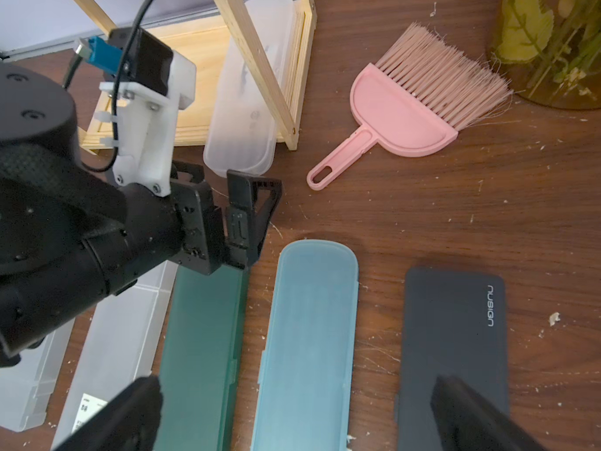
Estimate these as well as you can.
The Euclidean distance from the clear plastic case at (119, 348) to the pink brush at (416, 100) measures 38.4 centimetres.
